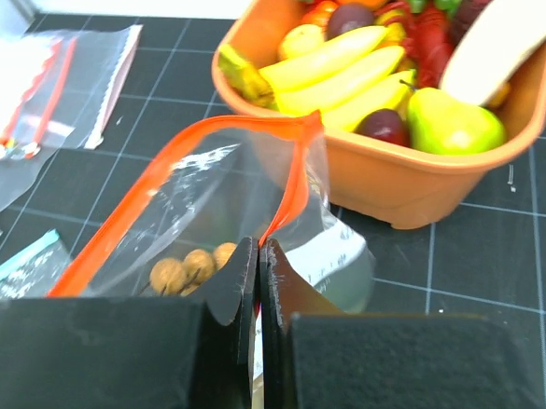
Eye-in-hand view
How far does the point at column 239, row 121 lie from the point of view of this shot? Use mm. 203 millimetres
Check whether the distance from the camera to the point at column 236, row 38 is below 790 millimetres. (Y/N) Y
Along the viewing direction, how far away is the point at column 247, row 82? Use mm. 279 millimetres
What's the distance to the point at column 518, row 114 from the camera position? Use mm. 302 millimetres
